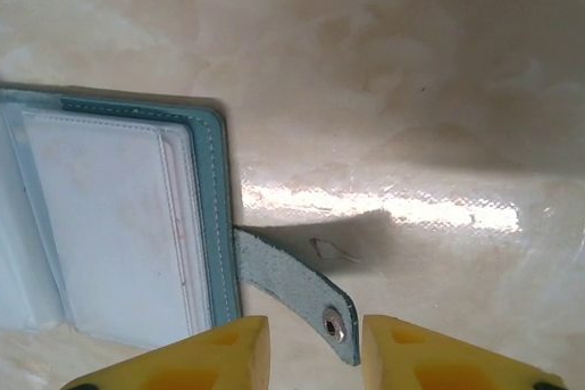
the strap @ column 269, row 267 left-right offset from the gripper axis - 15mm to the left
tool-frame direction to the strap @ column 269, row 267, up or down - down
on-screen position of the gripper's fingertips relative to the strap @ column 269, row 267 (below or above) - below
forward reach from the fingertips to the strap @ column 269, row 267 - 48mm
